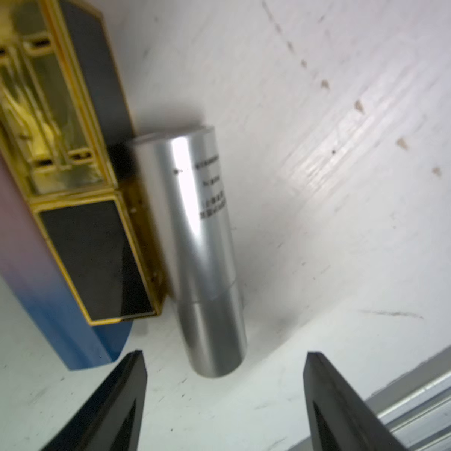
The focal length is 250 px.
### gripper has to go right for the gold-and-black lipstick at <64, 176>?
No

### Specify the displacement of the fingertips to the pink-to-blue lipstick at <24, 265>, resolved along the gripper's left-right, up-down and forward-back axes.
5.7 cm to the left; 4.7 cm up; 0.5 cm back

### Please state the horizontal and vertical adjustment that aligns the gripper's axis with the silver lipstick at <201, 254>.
0.9 cm to the left; 5.0 cm up

